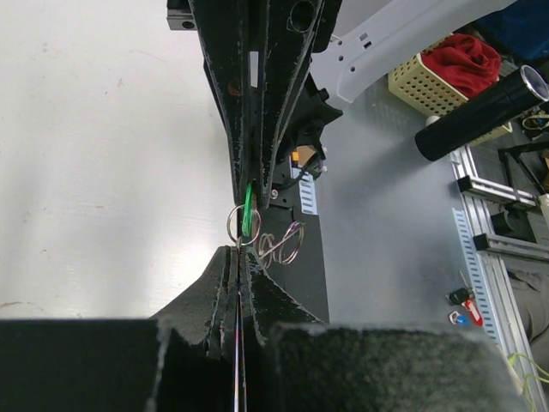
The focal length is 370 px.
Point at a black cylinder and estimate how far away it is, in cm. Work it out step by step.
Position in the image: (520, 92)
Edge pixels: (472, 98), (490, 131)
Size in the image = sqrt((490 - 472)^2 + (131 - 98)^2) = 38 px
True size ≈ 6.5 cm
Distance from the camera = focal length * true size / size in the image = 370 * 6.5 / 38 = 63.3 cm
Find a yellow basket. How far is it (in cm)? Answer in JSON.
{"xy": [416, 85], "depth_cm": 73.7}
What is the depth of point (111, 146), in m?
0.45
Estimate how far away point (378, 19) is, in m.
0.39
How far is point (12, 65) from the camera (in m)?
0.43
